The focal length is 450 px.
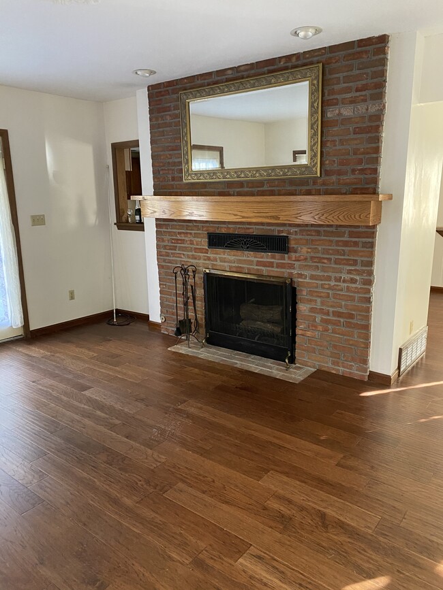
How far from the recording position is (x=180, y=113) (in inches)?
154

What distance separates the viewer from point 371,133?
2975 millimetres

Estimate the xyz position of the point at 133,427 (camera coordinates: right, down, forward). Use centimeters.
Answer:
(-55, 82, 277)

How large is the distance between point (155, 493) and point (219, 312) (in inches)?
82.1

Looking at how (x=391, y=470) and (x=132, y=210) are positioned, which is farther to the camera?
(x=132, y=210)

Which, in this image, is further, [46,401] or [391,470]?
[46,401]

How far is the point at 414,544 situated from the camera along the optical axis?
181 centimetres

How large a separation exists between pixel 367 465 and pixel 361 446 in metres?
0.17

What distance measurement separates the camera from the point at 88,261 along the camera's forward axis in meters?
5.00

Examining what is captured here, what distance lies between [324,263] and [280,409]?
3.68 feet

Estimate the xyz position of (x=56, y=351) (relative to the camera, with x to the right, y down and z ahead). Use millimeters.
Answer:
(-1551, 531, 4195)

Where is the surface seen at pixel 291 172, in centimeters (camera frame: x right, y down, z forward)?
(52, -92, 334)

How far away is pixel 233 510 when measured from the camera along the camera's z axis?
2033 mm

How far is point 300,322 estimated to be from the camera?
3.55 metres

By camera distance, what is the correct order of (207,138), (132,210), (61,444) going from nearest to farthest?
(61,444) → (207,138) → (132,210)

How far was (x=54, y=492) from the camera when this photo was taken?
2.20m

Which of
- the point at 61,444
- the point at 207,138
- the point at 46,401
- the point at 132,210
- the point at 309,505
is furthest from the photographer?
the point at 132,210

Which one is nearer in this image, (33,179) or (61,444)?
(61,444)

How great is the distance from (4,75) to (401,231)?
11.0 ft

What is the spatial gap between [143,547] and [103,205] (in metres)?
3.97

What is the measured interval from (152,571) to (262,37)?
9.68 feet

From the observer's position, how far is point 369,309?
319 cm

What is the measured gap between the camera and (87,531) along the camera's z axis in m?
1.93
